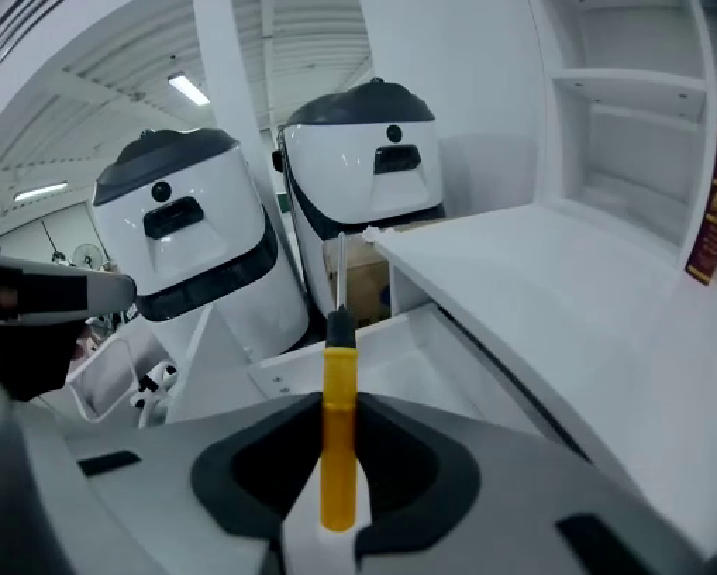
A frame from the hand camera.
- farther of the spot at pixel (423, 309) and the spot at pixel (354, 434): the spot at pixel (423, 309)
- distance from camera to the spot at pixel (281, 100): 352.9 cm
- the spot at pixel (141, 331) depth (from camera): 73.9 cm
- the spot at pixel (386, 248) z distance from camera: 25.3 cm
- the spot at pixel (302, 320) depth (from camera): 89.2 cm
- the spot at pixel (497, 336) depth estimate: 12.5 cm
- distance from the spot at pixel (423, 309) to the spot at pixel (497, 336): 21.0 cm
